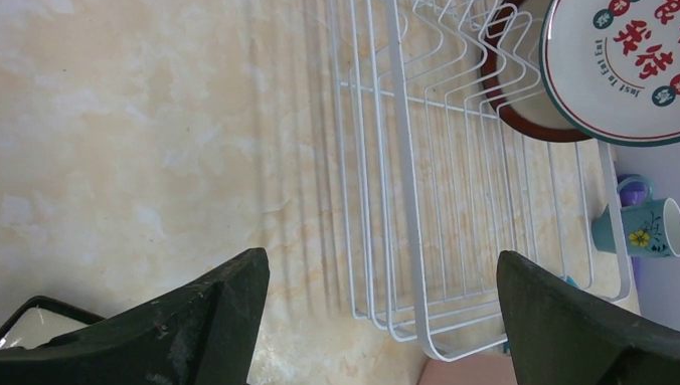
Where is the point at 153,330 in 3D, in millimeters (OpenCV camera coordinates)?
(-34, 25, 82)

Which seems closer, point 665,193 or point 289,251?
point 289,251

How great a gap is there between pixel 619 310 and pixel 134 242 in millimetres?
270

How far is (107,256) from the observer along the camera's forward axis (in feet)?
0.893

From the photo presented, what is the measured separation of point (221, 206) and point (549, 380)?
26.0cm

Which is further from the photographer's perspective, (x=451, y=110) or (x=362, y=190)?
(x=451, y=110)

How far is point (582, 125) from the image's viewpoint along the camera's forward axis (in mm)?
402

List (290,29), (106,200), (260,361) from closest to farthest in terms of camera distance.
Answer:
(106,200) < (260,361) < (290,29)

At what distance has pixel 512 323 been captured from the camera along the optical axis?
125 mm

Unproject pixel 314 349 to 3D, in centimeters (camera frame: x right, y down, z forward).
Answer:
(-1.9, 12.2, 33.8)

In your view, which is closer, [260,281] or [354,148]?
[260,281]

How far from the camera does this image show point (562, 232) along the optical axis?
1.894 feet

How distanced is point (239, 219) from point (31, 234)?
120 millimetres

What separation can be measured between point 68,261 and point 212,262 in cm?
8.2

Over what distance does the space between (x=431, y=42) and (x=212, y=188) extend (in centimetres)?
30.1

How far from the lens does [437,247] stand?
432 mm

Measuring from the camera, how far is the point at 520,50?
1.568ft

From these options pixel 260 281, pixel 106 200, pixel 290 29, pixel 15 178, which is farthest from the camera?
pixel 290 29

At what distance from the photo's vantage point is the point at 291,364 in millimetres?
325

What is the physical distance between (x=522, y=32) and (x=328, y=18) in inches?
9.06

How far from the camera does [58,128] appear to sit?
0.270 metres

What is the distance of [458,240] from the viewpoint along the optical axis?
17.82 inches

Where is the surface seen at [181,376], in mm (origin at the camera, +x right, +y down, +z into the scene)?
(-31, 37, 88)
